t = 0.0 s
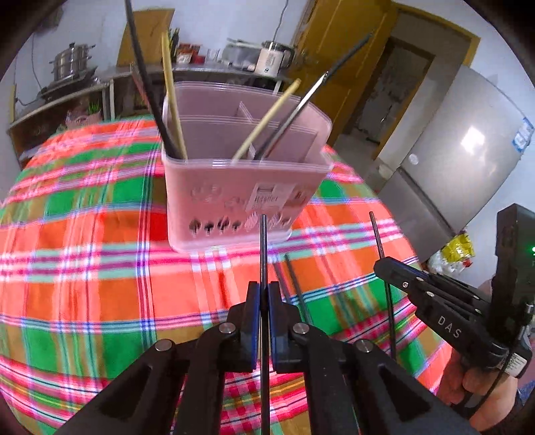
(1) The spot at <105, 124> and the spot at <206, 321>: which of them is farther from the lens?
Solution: spot at <105, 124>
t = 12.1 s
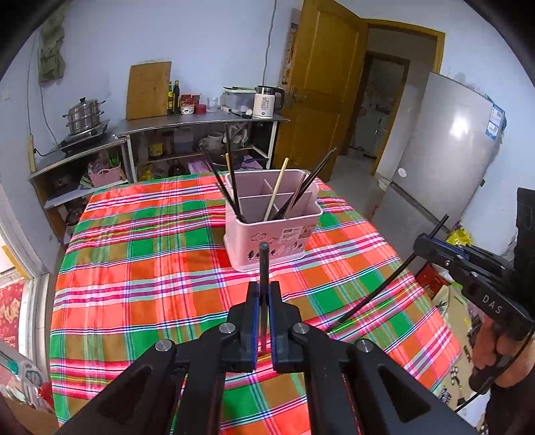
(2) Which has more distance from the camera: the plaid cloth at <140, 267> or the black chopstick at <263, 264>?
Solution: plaid cloth
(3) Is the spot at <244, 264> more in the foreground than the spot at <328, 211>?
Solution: yes
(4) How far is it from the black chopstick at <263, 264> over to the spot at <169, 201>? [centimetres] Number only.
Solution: 43.7
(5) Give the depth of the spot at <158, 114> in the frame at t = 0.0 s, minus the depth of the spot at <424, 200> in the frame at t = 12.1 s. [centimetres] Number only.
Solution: -77.8
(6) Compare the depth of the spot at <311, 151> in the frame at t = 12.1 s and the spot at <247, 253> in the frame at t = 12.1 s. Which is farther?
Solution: spot at <311, 151> in the frame at t = 12.1 s
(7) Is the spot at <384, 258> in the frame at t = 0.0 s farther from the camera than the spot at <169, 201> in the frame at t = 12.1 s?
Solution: no
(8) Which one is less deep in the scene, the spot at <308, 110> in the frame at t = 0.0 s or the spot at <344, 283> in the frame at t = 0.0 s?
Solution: spot at <308, 110> in the frame at t = 0.0 s
